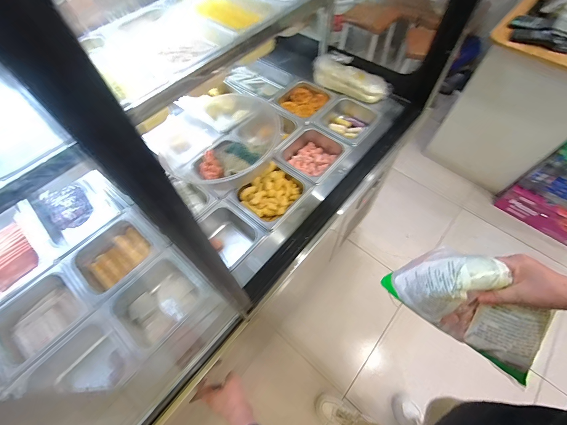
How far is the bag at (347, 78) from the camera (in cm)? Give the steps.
Opposite edges: (313, 62), (387, 96)
Physical span ~ 26.6 cm
Span in pixels = sqrt((387 - 313)**2 + (96 - 62)**2) = 81 px
Focal length ~ 260 px
Depth = focal length * physical span / span in pixels = 260 * 26.6 / 81 = 85.4 cm
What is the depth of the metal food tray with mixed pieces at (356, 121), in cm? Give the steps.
Opposite edges: (326, 109), (368, 134)
Physical span ~ 15.7 cm
Span in pixels = sqrt((368 - 326)**2 + (134 - 109)**2) = 49 px
Depth = focal length * physical span / span in pixels = 260 * 15.7 / 49 = 83.3 cm
